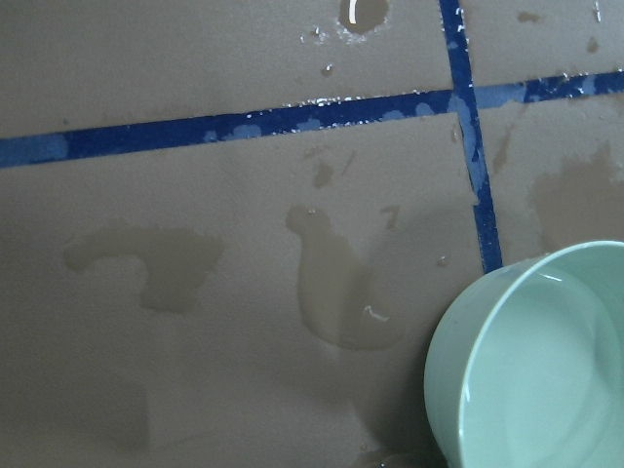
the surface at (357, 322) distance from viewpoint ... 18 cm
farther one between the surface at (563, 183) and the surface at (98, 248) ... The surface at (563, 183)
the surface at (51, 448) depth ... 15 cm
the surface at (346, 440) range from camera ... 18 cm
depth of the surface at (464, 193) ... 20 cm
the surface at (97, 385) distance from lens ... 16 cm
